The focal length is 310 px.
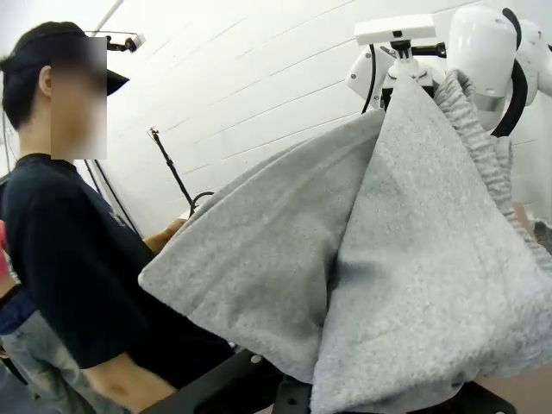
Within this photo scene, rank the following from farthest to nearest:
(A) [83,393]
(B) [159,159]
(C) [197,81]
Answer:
(B) [159,159] → (C) [197,81] → (A) [83,393]

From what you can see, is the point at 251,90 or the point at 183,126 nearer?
the point at 251,90

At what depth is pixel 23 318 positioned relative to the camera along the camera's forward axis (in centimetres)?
122.2

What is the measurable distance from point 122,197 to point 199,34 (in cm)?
202.2

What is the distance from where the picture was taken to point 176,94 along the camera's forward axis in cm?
208.5

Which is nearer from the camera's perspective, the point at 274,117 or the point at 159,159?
the point at 274,117

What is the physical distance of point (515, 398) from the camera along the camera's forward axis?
27.6cm

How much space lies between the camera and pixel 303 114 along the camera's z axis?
1788mm

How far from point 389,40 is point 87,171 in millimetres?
3620

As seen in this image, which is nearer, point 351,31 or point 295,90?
point 351,31

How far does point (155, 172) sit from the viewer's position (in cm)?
263.2

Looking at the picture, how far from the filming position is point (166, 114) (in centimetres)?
222.8

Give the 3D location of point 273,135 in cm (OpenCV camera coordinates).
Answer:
(-1.3, -47.8, 194.8)

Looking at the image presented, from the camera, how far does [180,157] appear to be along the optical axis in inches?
94.58

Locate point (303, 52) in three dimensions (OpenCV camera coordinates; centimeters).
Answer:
(15.3, -89.3, 159.9)

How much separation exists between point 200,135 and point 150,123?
518mm

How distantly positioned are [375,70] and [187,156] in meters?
2.242

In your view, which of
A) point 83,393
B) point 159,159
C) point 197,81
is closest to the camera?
point 83,393

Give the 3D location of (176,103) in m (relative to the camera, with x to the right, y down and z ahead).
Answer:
(-0.731, -0.794, 2.128)

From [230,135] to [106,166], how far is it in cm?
170.8

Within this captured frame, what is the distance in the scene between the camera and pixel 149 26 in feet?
6.009

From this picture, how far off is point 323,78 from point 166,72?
1150 mm

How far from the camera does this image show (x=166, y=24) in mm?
1789
